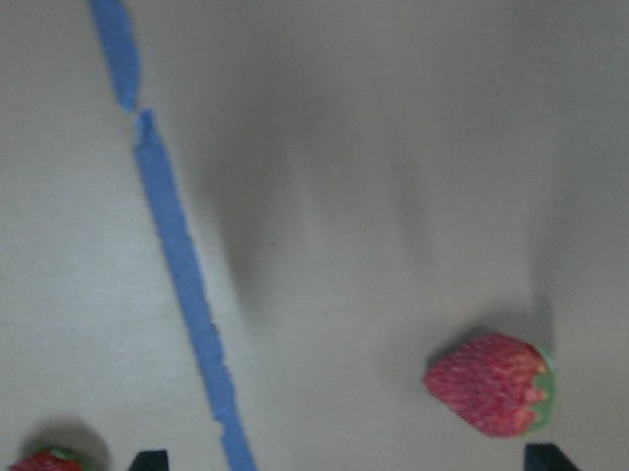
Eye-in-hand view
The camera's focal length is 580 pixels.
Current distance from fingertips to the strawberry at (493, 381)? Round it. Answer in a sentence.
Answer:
I'd put it at 2 inches.
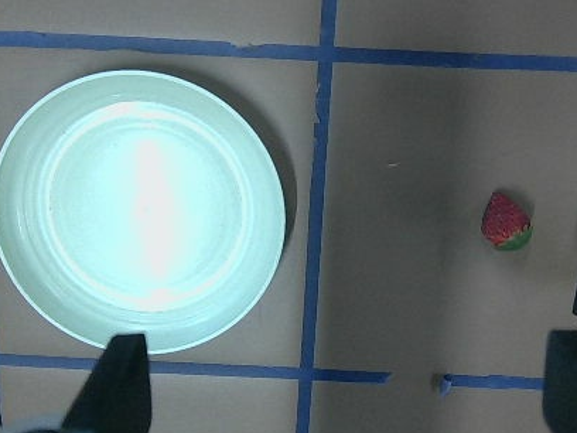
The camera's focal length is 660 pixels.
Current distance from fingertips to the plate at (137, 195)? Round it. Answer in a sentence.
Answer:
I'd put it at 13 inches.
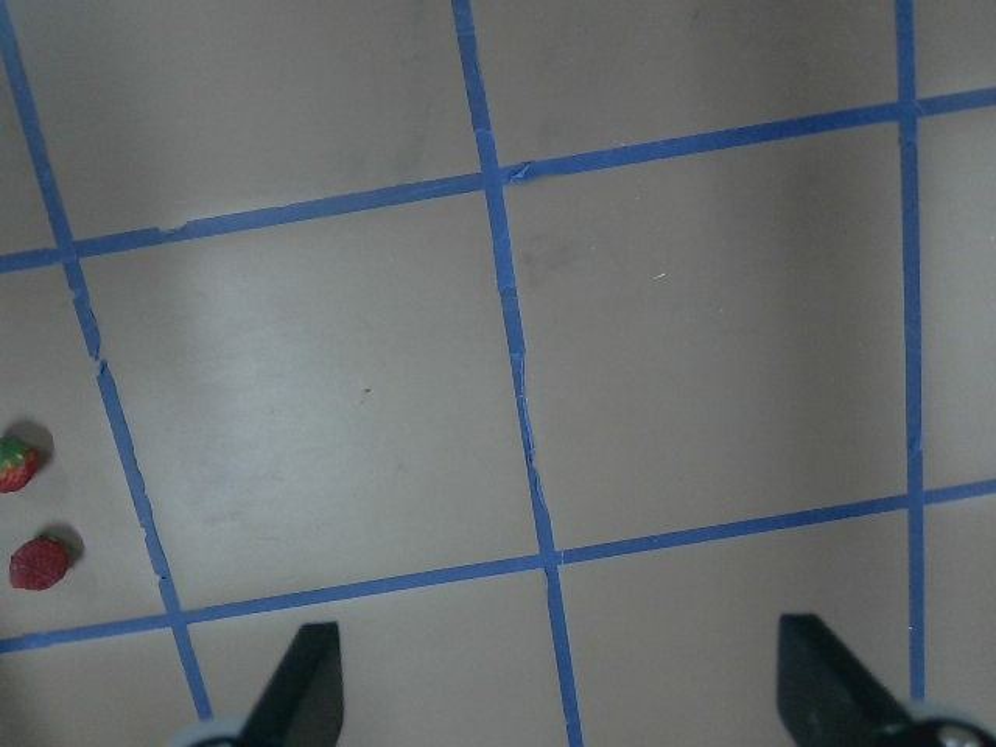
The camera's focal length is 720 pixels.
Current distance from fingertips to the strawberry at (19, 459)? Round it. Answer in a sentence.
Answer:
I'd put it at 15 inches.
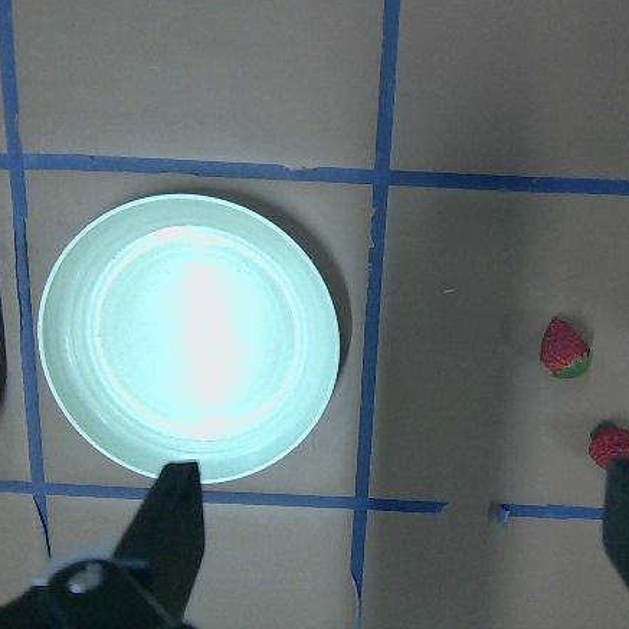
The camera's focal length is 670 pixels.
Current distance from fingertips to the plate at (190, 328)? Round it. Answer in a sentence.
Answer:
I'd put it at 13 inches.
